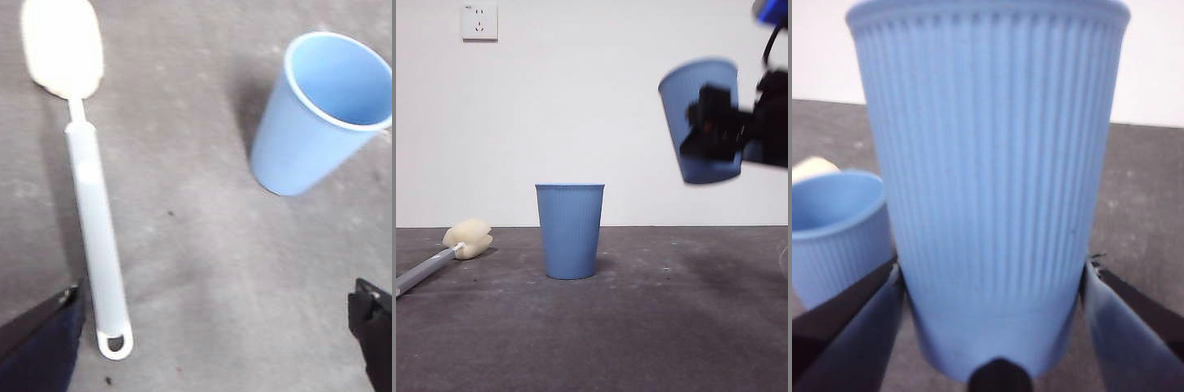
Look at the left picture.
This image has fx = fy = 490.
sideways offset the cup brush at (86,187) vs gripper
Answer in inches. 3.5 in left
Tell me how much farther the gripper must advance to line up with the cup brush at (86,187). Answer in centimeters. 20.0 cm
